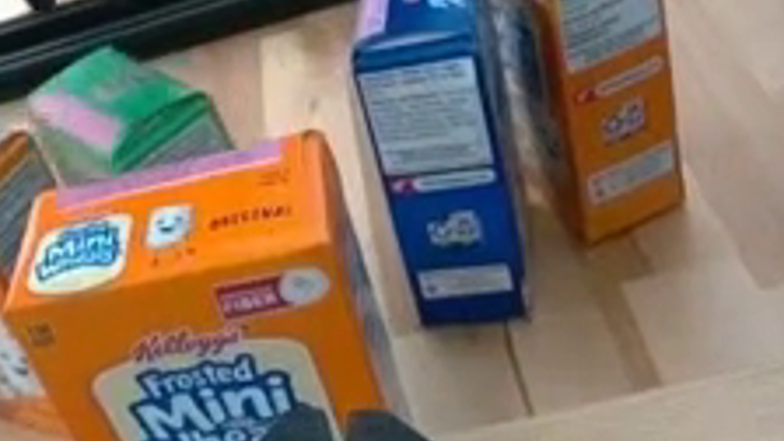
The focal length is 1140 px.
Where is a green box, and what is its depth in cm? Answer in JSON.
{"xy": [120, 120], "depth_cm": 37.3}
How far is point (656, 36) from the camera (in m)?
0.393
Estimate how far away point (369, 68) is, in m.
0.361
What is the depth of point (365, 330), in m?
0.244
